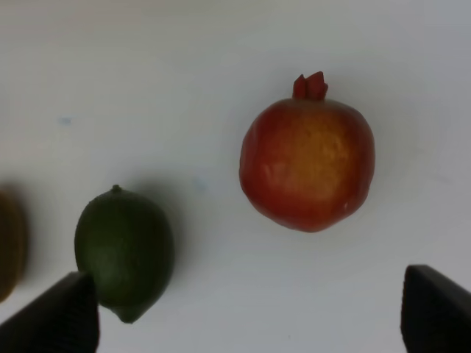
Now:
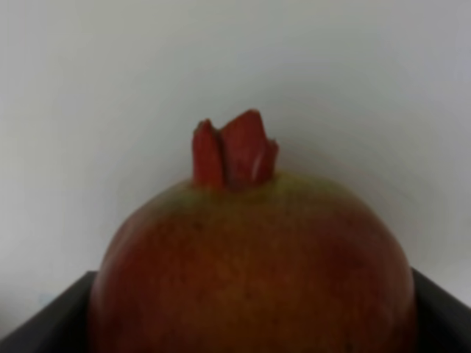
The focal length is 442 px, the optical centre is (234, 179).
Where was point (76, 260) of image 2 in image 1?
[207, 166]
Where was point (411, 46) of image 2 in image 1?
[376, 64]
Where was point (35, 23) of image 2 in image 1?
[202, 51]
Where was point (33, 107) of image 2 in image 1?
[196, 89]
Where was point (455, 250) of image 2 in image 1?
[401, 164]
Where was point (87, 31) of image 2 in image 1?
[225, 55]
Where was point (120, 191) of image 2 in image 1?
[233, 130]
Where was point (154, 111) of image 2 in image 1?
[253, 92]
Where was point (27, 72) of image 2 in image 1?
[195, 73]
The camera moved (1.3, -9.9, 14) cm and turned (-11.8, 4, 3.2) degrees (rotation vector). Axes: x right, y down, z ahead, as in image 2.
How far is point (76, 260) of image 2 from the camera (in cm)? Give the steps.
Match in image 1: (207, 166)
Lens distortion: small
Corrected for the turn = (207, 166) rotated by (11.8, -4, -3.2) degrees = (171, 75)
Disparity in y = 75 - 260 = -185 px
Pixels from centre = 75 - 179 = -104 px
Depth = (focal length · move down - pixels from centre · move ahead) / disparity = (442 · (-9.9) - (-104) · 14) / (-185) = (-4375.8 - (-1456)) / (-185) = -2919.8 / (-185) = 15.8 cm
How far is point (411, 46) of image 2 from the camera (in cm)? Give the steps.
Match in image 1: (376, 64)
Lens distortion: small
Corrected for the turn = (376, 64) rotated by (11.8, -4, -3.2) degrees = (343, -44)
Disparity in y = -44 - 46 = -90 px
Pixels from centre = -44 - 179 = -223 px
Depth = (focal length · move down - pixels from centre · move ahead) / disparity = (442 · (-9.9) - (-223) · 14) / (-90) = (-4375.8 - (-3122)) / (-90) = -1253.8 / (-90) = 13.9 cm
